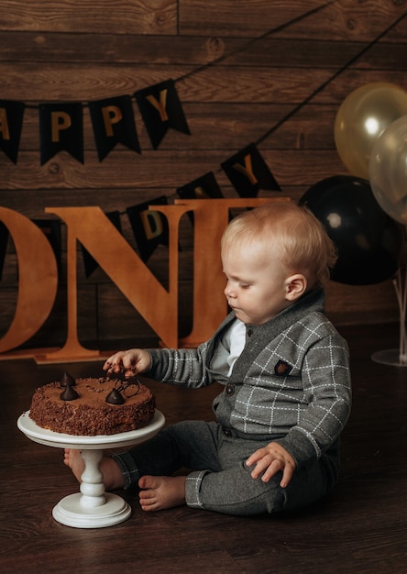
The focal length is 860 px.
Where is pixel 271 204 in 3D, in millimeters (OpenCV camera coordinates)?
(128, -154, 1616)

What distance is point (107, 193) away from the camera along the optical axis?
3.09 m

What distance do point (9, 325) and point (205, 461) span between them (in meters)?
1.50

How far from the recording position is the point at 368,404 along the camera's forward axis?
91.2 inches

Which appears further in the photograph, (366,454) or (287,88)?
(287,88)

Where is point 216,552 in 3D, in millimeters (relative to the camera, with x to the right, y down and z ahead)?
(22, 442, 1437)

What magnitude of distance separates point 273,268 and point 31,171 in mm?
1633

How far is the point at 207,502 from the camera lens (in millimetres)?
1572

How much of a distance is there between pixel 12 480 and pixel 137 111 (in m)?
1.68

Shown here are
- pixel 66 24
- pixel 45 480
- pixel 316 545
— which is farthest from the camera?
pixel 66 24

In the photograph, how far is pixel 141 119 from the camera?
121 inches

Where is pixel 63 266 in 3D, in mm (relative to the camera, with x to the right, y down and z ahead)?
(-497, -73, 3066)

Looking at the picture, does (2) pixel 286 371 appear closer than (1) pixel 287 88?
Yes

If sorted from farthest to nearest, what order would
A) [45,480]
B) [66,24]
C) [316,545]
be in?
[66,24]
[45,480]
[316,545]

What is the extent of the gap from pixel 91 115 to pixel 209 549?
1.91 metres

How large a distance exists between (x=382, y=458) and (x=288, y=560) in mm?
561

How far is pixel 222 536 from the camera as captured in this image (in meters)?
1.49

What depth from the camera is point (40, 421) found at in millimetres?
1482

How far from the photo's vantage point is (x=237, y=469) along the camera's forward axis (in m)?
1.55

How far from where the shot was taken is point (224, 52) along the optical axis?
3145 mm

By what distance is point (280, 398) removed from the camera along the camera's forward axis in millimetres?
1590

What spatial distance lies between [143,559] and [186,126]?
6.58 ft
